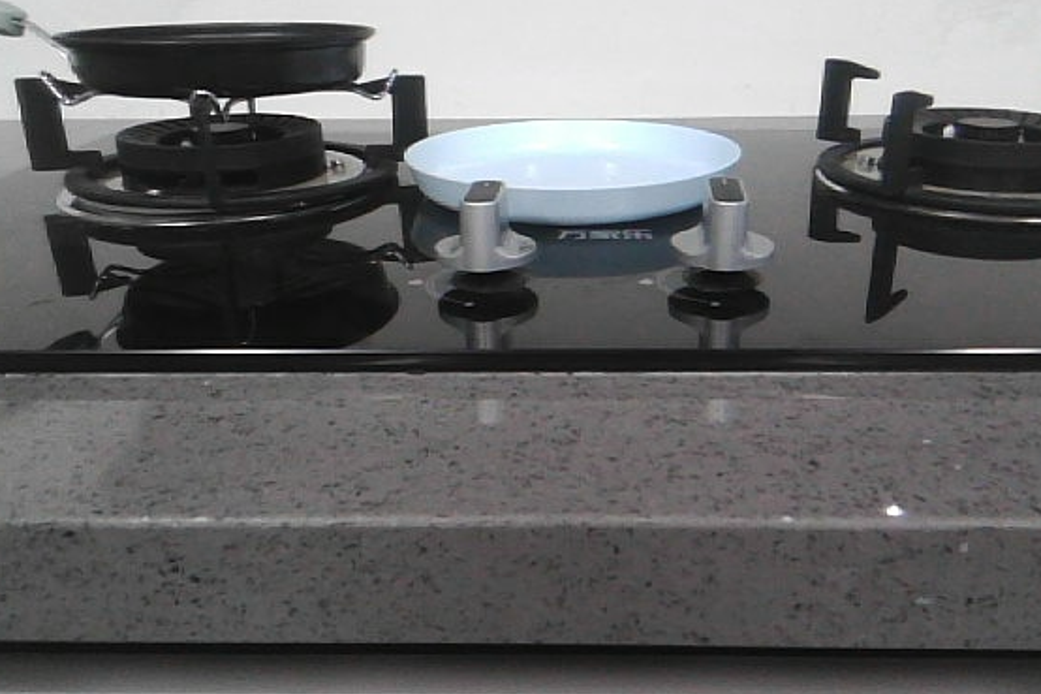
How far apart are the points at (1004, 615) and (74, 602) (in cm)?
24.6
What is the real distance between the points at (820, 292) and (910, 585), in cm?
62.4
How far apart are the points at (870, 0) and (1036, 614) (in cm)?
63.5
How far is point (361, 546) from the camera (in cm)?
23.8
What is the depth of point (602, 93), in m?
0.780
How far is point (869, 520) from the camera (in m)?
0.233
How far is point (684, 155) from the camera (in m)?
0.556
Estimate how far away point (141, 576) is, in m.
0.243
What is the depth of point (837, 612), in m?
0.243
